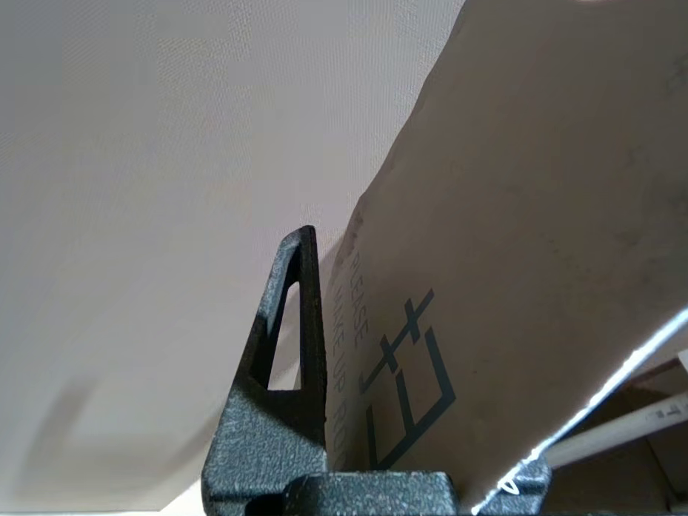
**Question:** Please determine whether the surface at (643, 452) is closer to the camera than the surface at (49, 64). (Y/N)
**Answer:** N.

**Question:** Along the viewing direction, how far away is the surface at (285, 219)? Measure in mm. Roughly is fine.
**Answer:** 329 mm.

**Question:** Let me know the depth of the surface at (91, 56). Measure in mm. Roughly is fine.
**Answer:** 221 mm.

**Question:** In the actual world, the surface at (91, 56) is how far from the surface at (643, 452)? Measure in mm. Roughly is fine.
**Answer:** 2154 mm.

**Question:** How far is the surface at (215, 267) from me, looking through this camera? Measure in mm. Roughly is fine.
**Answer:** 355 mm.

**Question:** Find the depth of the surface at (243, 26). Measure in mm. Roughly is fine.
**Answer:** 227 mm.

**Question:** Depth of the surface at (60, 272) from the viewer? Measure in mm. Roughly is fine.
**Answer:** 327 mm.

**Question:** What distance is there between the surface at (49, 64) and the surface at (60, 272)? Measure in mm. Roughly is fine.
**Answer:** 162 mm.

